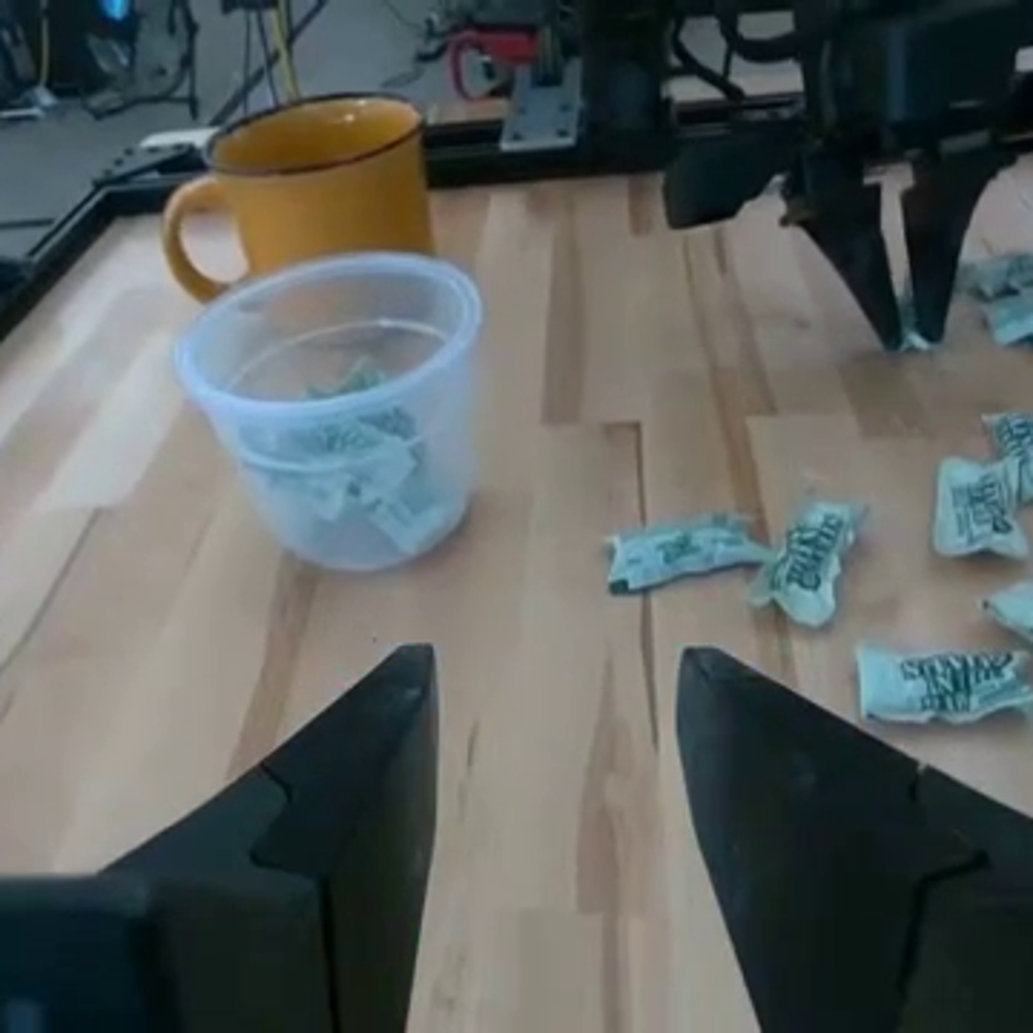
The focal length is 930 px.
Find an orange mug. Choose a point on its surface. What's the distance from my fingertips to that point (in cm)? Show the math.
Where the fingertips would meet: pixel (561, 688), depth: about 11.0 cm
Orange mug: pixel (317, 185), depth: about 41.6 cm
Ahead = object depth - fingertip depth = 41.6 - 11.0 = 30.6 cm
Right of the fingertips: about -8.1 cm
Down from the fingertips: about -17.2 cm
Distance = sqrt(ahead^2 + right^2 + down^2) = sqrt(30.6^2 + (-8.1)^2 + (-17.2)^2) = 36.0 cm
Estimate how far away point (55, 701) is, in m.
0.318
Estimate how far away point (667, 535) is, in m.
0.324
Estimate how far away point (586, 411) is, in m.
0.408
